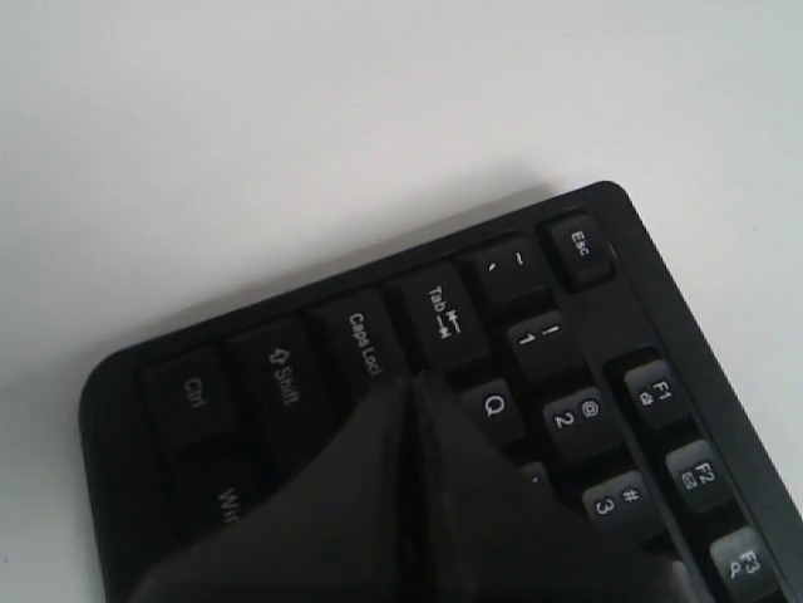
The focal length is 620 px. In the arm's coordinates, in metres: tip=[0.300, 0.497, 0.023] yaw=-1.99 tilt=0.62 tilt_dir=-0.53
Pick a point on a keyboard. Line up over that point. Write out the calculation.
Keyboard: at (547, 310)
Going straight down, the gripper lands at: (394, 449)
Offset right in the picture ≈ 0.034 m
Offset up in the picture ≈ 0.032 m
Picture right, in the arm's axes = (cos(yaw), sin(yaw)) = (cos(-1.99), sin(-1.99)) = (-0.407, -0.913)
Picture up, in the arm's axes = (-sin(yaw), cos(yaw)) = (0.913, -0.407)
Move = offset right × picture right + offset up × picture up = 0.034 × (-0.407, -0.913) + 0.032 × (0.913, -0.407) = (0.015, -0.044) m
Goal = tip + move = (0.300, 0.497) + (0.015, -0.044) = (0.315, 0.453) m
Length of the move = √(0.015² + (-0.044)²) = 0.046 m
Already lined up (within 0.02 m)? 0.046 ≥ 0.02, so no
